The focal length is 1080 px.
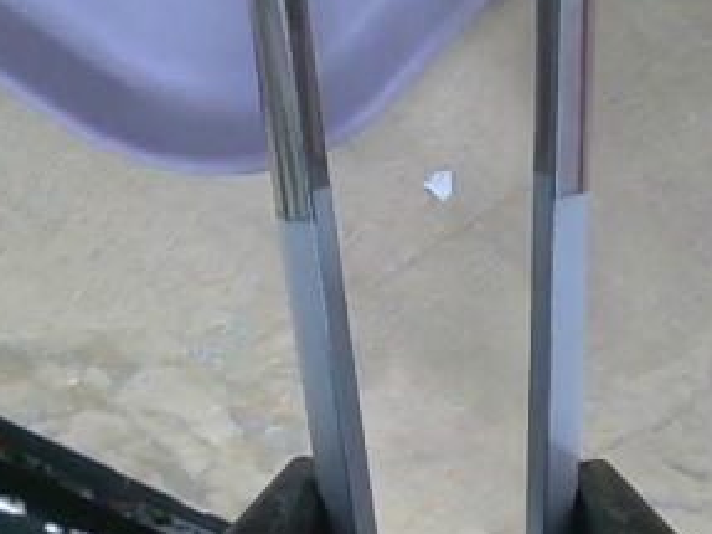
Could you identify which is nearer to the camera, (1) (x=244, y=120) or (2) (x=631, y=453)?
(1) (x=244, y=120)

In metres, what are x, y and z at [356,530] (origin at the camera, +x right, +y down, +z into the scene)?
(0.000, 0.032, 0.131)

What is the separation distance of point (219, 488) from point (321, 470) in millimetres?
112

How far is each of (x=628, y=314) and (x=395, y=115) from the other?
0.210ft

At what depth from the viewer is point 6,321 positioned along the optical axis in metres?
0.211

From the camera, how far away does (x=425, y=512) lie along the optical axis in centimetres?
24.4

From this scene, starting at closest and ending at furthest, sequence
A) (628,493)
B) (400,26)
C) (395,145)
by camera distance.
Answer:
(628,493)
(400,26)
(395,145)

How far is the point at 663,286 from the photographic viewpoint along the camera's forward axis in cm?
20.7

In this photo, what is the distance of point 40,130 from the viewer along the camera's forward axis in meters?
0.188

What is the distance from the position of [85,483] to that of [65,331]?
4.3 centimetres

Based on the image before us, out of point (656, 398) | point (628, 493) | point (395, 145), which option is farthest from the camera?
point (656, 398)

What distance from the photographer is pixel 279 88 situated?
12.9 centimetres

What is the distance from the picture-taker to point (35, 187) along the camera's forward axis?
0.194 m

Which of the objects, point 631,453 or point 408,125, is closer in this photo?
point 408,125

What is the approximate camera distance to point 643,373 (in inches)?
8.66

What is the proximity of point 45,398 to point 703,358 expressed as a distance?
134mm

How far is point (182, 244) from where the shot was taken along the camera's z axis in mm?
201

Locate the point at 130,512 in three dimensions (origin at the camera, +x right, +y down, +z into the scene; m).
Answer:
(-0.050, 0.056, 0.244)

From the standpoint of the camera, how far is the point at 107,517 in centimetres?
24.4

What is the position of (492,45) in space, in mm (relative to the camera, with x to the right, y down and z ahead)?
(23, -36, 178)

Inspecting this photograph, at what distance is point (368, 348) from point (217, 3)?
75 millimetres

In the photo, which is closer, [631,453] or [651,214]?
[651,214]

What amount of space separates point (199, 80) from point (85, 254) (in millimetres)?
43
